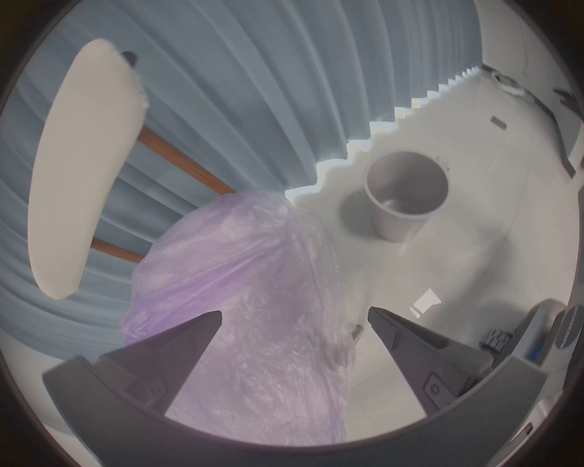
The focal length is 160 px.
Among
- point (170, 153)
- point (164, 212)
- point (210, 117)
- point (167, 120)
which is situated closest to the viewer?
point (170, 153)

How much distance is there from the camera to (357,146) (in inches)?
27.88

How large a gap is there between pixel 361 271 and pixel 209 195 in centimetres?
58.0

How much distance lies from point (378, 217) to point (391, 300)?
27.3cm

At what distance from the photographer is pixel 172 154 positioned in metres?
0.22

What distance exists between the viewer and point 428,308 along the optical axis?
36.7cm

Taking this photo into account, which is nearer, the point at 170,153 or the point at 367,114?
the point at 170,153

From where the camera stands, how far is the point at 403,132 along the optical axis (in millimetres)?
617

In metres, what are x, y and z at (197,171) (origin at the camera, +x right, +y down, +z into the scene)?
(-0.178, -0.118, 0.259)

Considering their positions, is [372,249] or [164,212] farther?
[372,249]

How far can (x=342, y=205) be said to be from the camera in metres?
0.64

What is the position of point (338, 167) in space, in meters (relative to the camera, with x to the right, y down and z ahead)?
(0.230, -0.322, 0.714)

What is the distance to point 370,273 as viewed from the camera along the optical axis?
49.5 cm

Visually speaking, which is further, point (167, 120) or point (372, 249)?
point (372, 249)

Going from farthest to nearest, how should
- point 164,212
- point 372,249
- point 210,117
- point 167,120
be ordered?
point 372,249 → point 164,212 → point 210,117 → point 167,120

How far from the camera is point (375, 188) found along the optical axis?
1.494ft

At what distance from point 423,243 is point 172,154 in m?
0.72

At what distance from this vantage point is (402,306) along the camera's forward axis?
0.41 metres

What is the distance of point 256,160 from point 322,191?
0.33 meters

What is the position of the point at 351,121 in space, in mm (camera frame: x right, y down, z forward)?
(268, -503, 587)

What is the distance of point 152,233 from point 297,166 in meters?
0.59

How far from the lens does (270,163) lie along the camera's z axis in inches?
23.33

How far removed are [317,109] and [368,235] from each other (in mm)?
499
